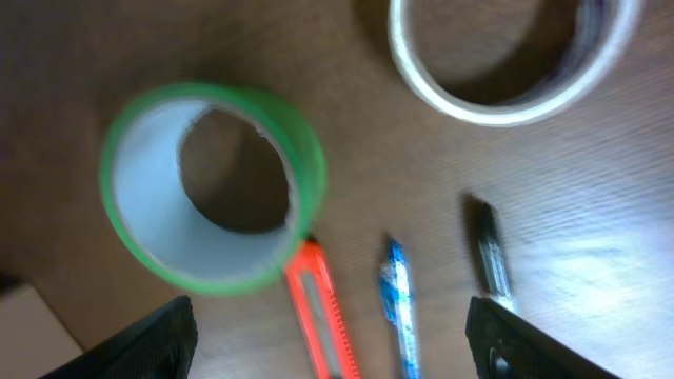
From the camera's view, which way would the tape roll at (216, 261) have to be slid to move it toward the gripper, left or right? right
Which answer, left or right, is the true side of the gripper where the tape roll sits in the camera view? left
